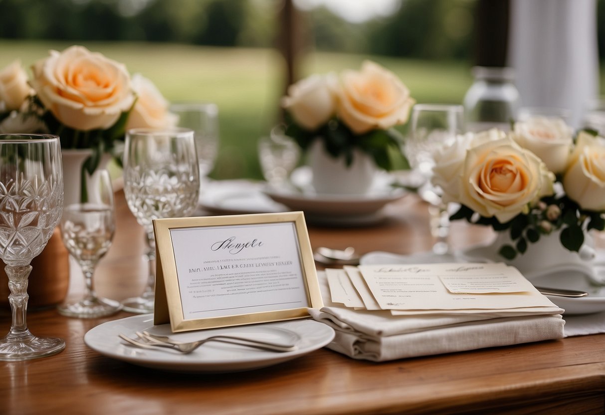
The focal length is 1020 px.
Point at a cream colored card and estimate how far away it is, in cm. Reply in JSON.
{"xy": [434, 290], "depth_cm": 93.3}
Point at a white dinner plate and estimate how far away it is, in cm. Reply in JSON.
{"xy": [209, 350], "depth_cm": 83.6}
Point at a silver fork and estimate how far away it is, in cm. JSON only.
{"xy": [199, 343], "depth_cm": 83.4}
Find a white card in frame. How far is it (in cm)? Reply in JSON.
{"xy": [233, 270], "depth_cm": 91.4}
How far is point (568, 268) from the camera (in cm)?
102.9
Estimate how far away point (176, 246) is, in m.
0.89
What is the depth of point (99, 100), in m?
1.06
